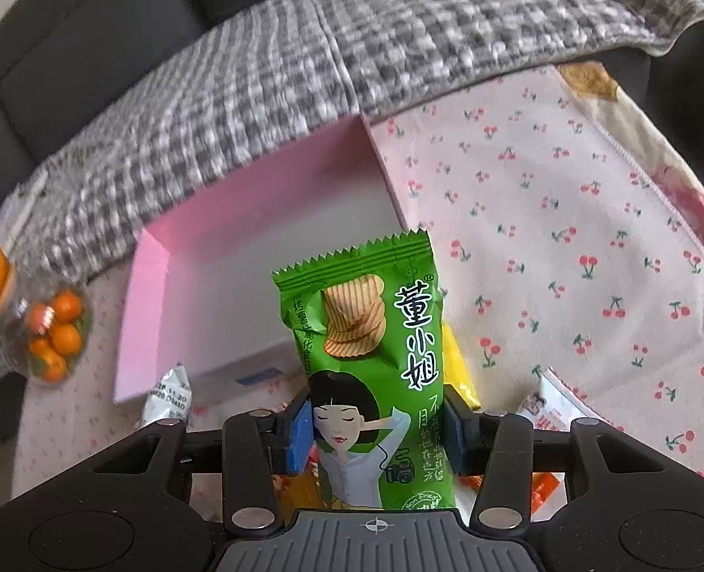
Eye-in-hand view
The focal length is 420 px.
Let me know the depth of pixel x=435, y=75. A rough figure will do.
Maybe 35 cm.
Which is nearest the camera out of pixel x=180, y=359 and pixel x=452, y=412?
pixel x=452, y=412
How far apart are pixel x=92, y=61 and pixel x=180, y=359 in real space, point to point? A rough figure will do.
approx 78 cm
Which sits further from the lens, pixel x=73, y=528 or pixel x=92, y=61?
Pixel x=92, y=61, by depth.
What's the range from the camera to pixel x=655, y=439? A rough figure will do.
17 cm from the camera.
